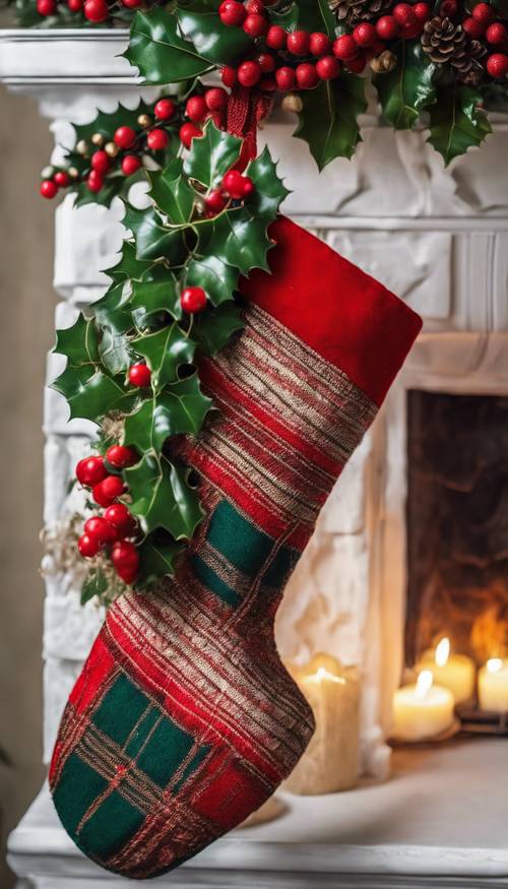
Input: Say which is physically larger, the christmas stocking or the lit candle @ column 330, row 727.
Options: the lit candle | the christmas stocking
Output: the christmas stocking
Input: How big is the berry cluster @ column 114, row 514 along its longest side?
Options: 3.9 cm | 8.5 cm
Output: 8.5 cm
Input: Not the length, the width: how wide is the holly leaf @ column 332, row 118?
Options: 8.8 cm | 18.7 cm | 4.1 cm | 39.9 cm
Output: 4.1 cm
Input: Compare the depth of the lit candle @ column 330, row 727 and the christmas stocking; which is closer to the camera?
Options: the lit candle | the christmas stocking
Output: the christmas stocking
